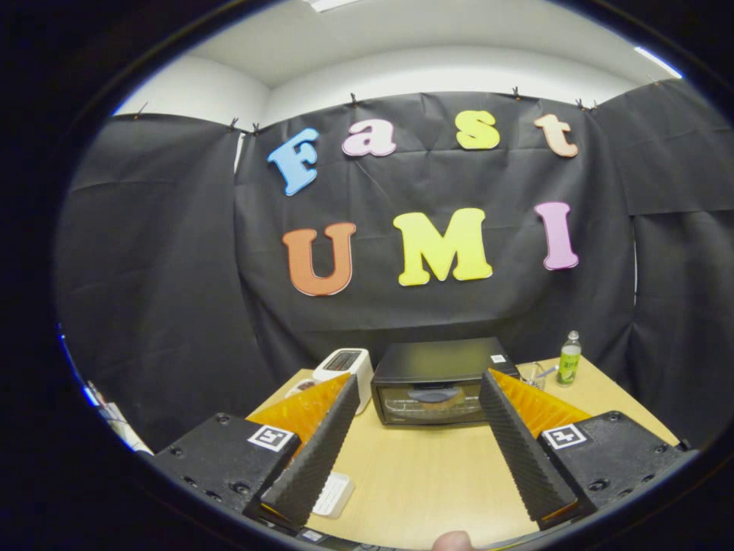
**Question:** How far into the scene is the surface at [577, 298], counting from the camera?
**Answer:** 68.7 cm

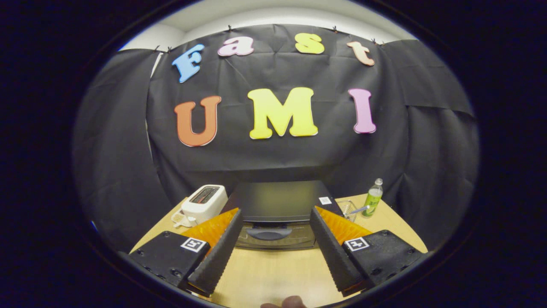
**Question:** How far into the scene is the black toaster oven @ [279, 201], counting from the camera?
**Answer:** 37.4 cm

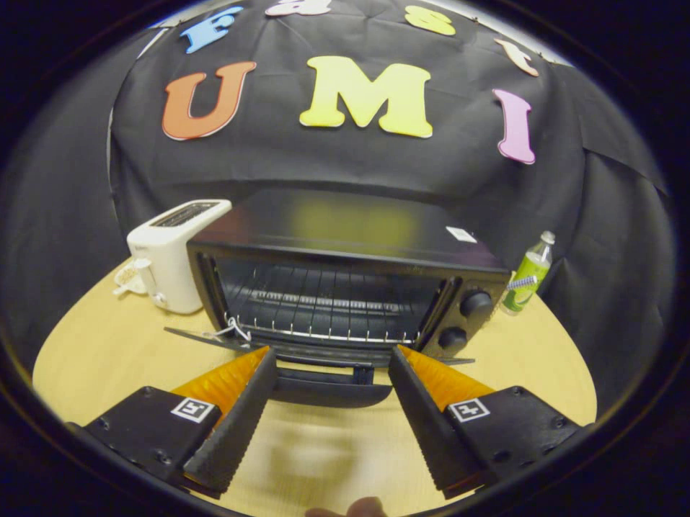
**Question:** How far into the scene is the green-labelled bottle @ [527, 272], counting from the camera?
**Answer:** 33.4 cm

